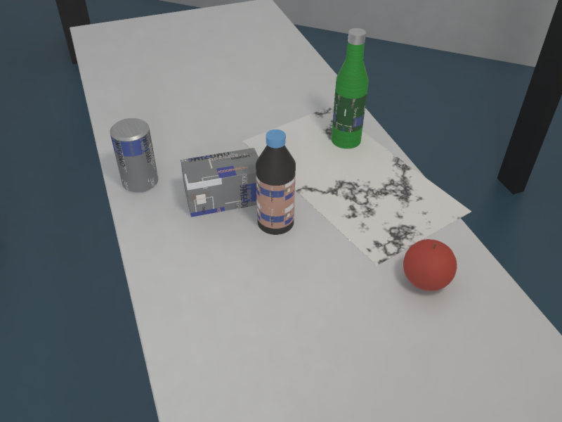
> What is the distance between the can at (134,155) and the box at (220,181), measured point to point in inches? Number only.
6.2
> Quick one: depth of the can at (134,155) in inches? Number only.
38.4
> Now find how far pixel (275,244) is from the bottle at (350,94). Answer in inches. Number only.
12.6
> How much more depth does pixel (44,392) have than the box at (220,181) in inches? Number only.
30.3
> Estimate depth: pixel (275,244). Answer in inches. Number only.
37.2
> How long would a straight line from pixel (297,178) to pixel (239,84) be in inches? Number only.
14.1
